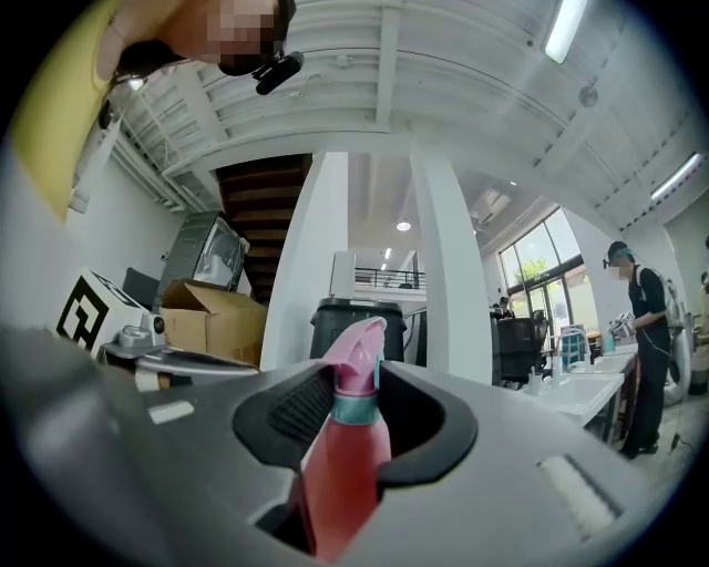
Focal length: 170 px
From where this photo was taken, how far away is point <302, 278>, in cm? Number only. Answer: 109.1
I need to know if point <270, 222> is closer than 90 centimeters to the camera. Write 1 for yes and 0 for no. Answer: 0
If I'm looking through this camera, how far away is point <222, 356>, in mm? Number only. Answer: 627
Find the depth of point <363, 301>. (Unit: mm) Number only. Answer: 886
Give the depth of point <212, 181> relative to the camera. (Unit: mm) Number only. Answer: 1515
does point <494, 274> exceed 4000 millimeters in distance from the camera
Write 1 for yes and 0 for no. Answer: 1
